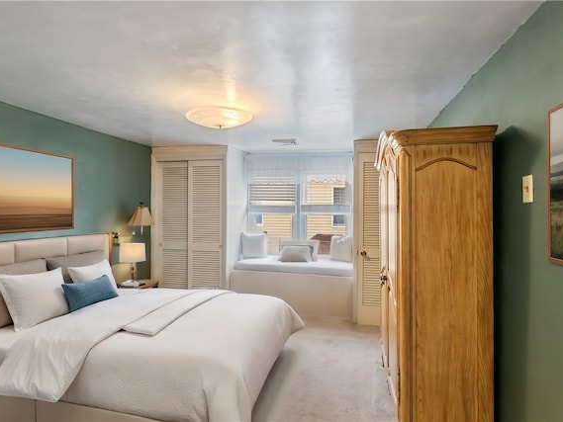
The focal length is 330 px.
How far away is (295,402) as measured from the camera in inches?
99.8

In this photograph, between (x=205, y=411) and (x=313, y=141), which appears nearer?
(x=205, y=411)

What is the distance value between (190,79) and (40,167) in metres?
1.93

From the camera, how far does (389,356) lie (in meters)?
2.48

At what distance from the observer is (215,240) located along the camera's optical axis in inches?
188

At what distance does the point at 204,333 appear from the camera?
2.32 meters

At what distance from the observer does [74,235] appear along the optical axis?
3.54 meters

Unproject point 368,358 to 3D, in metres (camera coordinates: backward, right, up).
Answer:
(-3.25, 0.86, -1.46)

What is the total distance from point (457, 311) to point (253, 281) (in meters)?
3.29

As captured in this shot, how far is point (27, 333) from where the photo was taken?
2.32 meters

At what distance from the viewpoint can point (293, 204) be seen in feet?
17.1

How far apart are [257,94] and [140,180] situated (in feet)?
9.21

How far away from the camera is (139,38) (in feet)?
5.60

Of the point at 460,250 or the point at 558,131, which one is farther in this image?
the point at 460,250

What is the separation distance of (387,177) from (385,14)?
47.1 inches

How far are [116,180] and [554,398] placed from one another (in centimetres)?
440

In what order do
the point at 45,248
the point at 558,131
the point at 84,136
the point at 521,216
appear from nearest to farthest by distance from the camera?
the point at 558,131, the point at 521,216, the point at 45,248, the point at 84,136

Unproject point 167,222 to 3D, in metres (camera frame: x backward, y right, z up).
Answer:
(-4.97, -1.68, -0.18)

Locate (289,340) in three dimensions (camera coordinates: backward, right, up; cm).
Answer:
(-370, 9, -145)

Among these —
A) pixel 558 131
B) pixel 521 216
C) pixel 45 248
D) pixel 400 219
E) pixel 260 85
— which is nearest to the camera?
pixel 558 131

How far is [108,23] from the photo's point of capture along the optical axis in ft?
5.19

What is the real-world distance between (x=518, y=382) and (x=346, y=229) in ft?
11.7

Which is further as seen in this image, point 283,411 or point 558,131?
point 283,411
